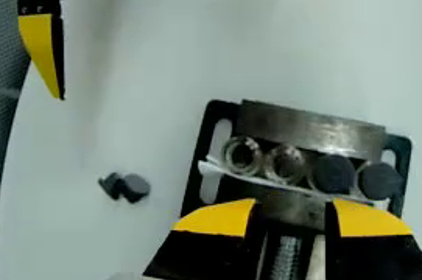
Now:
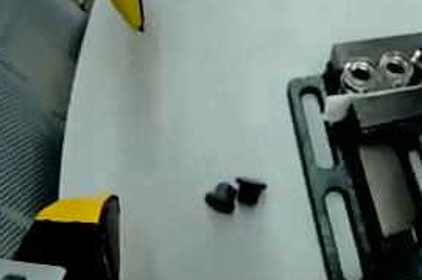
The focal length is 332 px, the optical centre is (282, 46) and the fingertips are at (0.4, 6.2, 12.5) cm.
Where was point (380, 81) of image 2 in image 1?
[260, 173]
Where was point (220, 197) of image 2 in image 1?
[109, 185]
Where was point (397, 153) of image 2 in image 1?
[259, 233]
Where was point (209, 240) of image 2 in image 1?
[91, 216]
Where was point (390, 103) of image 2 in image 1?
[260, 196]
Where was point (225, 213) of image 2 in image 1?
[111, 198]
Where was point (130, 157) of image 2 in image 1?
[63, 120]
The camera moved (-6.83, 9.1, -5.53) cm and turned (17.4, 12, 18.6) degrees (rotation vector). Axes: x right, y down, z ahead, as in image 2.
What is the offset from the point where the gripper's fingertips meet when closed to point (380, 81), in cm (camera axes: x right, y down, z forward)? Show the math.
In image 1: (260, 173)
Lens distortion: small
Corrected for the turn = (260, 173) rotated by (-17.4, -12, -18.6) degrees = (248, 326)
Disparity in y = 326 − 81 = 245 px
Pixels from centre = 326 − 46 = 280 px
Depth = (focal length × move down − pixels from centre × move ahead) ÷ disparity = (332 × 9.1 − 280 × (-5.53)) ÷ 245 = (3021.2 − (-1548.4)) ÷ 245 = 4569.6 ÷ 245 = 18.7 cm
Right of the camera ≈ 5.7 cm
Down from the camera ≈ 2.1 cm
Offset = (right, down, depth) − fingertips = (5.7, 2.1, 18.7) − (0.4, 6.2, 12.5) = (5.3, -4.1, 6.2) cm
Is that point where the fingertips would close? no
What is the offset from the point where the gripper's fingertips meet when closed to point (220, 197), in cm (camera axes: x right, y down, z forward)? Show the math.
In image 1: (109, 185)
Lens distortion: too large to triangulate
Estimated depth ≈ 17.3 cm
Right of the camera ≈ -3.6 cm
Down from the camera ≈ 8.7 cm
Offset = (right, down, depth) − fingertips = (-3.6, 8.7, 17.3) − (0.4, 6.2, 12.5) = (-4.0, 2.5, 4.8) cm
Is that point where the fingertips would close? no
